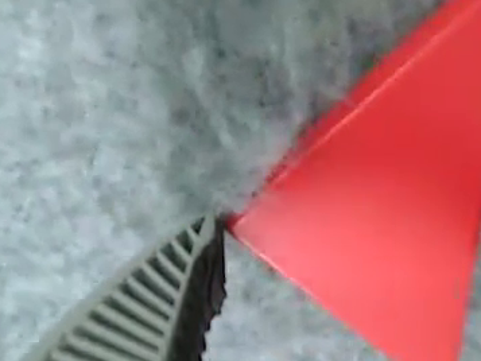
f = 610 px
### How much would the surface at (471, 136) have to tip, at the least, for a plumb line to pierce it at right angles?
About 3 degrees

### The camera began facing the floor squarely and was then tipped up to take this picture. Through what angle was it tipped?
About 29 degrees

